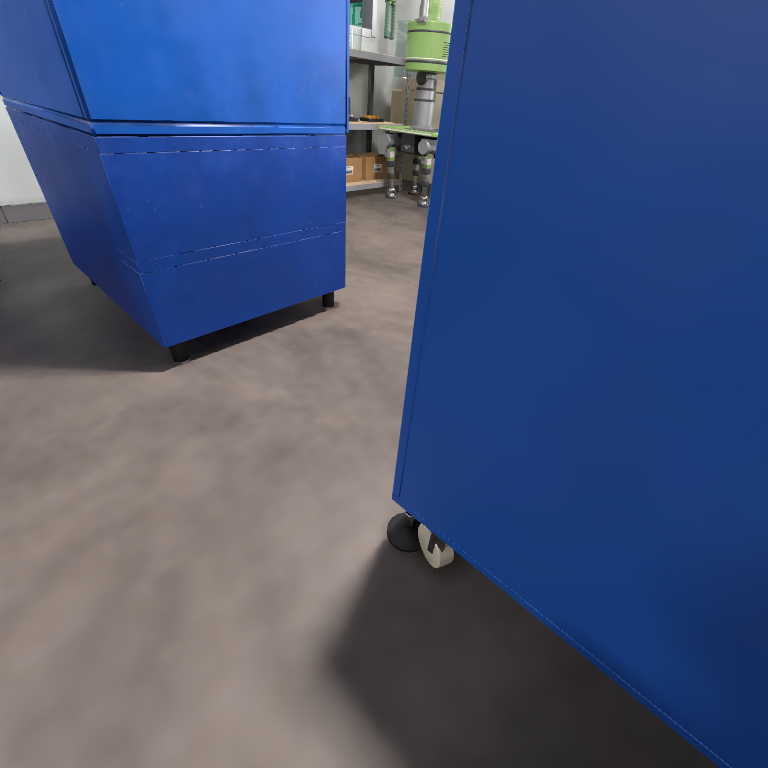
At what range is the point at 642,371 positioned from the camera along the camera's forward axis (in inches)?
12.48

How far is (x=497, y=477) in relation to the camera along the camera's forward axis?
48.3cm

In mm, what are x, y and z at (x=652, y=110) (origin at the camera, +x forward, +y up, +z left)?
(249, 180, -177)

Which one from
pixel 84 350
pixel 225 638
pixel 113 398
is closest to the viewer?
pixel 225 638

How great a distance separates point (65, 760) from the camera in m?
0.479

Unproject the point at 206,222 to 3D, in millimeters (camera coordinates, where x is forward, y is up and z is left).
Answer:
(1013, 432, 475)

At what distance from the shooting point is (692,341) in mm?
285

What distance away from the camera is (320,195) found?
4.048 ft

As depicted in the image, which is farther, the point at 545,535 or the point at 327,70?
the point at 327,70

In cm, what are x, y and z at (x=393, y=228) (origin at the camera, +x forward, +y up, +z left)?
(253.5, 104.2, -6.4)

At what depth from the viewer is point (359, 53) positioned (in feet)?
8.712

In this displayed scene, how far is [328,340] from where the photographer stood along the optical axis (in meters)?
1.333

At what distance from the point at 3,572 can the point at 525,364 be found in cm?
91.0

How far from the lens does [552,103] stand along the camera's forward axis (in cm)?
28.4

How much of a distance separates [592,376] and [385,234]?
227.8 centimetres

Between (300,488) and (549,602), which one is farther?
(300,488)

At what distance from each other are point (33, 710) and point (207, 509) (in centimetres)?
34.0

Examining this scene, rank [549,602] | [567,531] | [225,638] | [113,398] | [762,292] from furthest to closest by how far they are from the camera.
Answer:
[113,398] > [225,638] > [549,602] > [567,531] > [762,292]

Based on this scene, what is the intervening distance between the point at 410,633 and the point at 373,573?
0.114m

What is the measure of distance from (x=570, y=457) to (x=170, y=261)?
1040 millimetres

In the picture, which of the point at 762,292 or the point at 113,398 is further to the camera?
the point at 113,398

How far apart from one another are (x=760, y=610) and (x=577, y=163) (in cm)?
41.1

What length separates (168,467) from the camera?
85.1 cm
